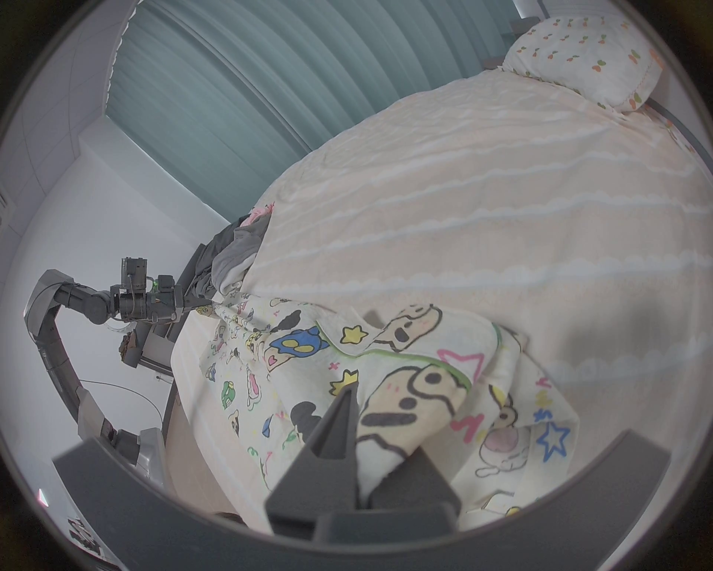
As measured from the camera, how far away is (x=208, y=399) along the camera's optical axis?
0.998 ft

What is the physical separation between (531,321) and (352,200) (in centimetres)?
32.9

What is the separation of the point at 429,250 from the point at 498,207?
91 mm

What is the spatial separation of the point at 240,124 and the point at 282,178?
739 millimetres

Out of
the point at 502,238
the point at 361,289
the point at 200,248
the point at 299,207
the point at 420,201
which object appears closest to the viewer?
the point at 502,238

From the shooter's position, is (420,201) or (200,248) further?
(200,248)

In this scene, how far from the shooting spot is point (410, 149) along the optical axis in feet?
1.10

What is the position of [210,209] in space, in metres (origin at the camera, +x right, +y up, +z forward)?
(-1.861, 0.971, 2.001)

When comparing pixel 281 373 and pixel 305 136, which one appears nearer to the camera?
pixel 281 373

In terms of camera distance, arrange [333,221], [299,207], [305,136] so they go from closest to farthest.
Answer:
[333,221]
[299,207]
[305,136]

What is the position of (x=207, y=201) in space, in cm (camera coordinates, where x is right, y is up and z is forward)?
(-185.4, 105.2, 190.7)

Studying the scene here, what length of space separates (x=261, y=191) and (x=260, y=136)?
58.6 cm

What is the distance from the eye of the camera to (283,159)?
1384 mm

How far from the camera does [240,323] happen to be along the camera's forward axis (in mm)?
277

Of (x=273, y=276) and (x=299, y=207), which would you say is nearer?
(x=273, y=276)

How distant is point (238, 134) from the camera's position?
1186 millimetres

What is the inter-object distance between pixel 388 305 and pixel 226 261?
501 millimetres

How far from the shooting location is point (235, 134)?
1.18 metres

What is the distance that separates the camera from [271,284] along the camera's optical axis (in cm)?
35.6

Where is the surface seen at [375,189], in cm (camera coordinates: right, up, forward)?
(3.5, 17.1, 32.0)

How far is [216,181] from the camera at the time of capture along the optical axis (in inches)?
64.11

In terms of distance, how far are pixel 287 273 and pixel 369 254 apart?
0.567 ft

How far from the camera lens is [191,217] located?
182.9cm
